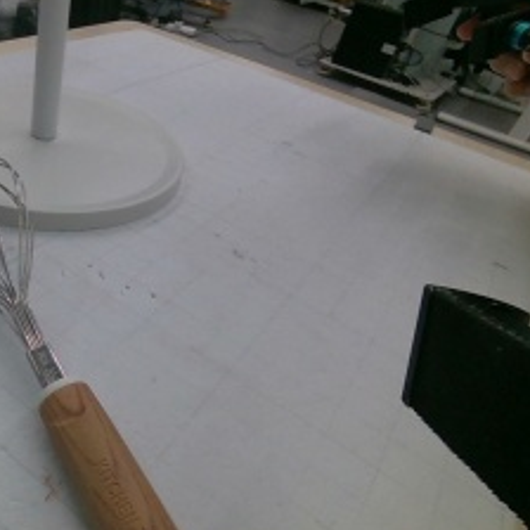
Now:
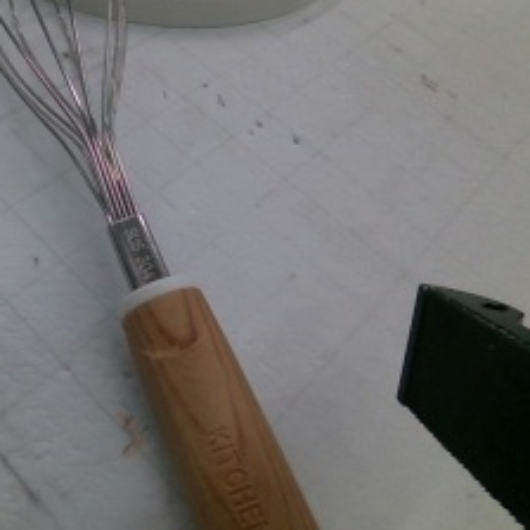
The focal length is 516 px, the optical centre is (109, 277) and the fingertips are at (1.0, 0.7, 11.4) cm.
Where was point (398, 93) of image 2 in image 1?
[218, 262]
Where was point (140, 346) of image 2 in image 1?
[50, 421]
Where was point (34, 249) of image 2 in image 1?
out of view
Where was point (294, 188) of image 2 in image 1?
[153, 324]
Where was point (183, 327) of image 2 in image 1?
[76, 404]
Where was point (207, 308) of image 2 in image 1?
[91, 393]
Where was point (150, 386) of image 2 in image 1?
[58, 446]
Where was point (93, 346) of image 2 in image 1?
[21, 434]
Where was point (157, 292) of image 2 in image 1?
[58, 386]
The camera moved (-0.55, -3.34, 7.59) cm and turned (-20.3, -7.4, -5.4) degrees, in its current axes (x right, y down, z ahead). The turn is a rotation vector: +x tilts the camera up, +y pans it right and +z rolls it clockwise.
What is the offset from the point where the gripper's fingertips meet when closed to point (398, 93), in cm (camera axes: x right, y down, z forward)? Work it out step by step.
Match in image 1: (218, 262)
Lens distortion: small
Without the rotation = (218, 262) rotated by (20.3, 7.4, 5.4) degrees = (312, 80)
Parallax in x = 312 - 398 = -86 px
Pixels from centre = 312 - 109 = 203 px
Depth = (focal length * move right - pixels from centre * move ahead) / parallax = (516 * (-0.55) - 203 * 7.59) / (-86) = (-283.8 - 1540.77) / (-86) = -1824.57 / (-86) = 21.2 cm
Right of the camera = (x - centre x) * depth / focal length = (398 - 109) * 21.2 / 516 = 11.9 cm
Down from the camera = (y - centre y) * depth / focal length = (93 - 277) * 21.2 / 516 = -7.6 cm
Offset = (right, down, depth) - fingertips = (11.9, -7.6, 21.2) - (1.0, 0.7, 11.4) = (10.9, -8.3, 9.8) cm
If I closed now, would that point be between the fingertips? no
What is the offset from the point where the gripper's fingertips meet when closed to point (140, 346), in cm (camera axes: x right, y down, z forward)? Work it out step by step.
Match in image 1: (50, 421)
Lens distortion: small
Without the rotation = (50, 421) rotated by (20.3, 7.4, 5.4) degrees = (114, 231)
Parallax in y = 231 - 346 = -115 px
Pixels from centre = 231 - 277 = -46 px
Depth = (focal length * move down - pixels from centre * move ahead) / parallax = (516 * (-3.34) - (-46) * 7.59) / (-115) = (-1723.44 - (-349.14)) / (-115) = -1374.3 / (-115) = 12.0 cm
Right of the camera = (x - centre x) * depth / focal length = (140 - 109) * 12.0 / 516 = 0.7 cm
Down from the camera = (y - centre y) * depth / focal length = (346 - 277) * 12.0 / 516 = 1.6 cm
Offset = (right, down, depth) - fingertips = (0.7, 1.6, 12.0) - (1.0, 0.7, 11.4) = (-0.3, 0.9, 0.6) cm
If I closed now, would that point be between the fingertips? yes
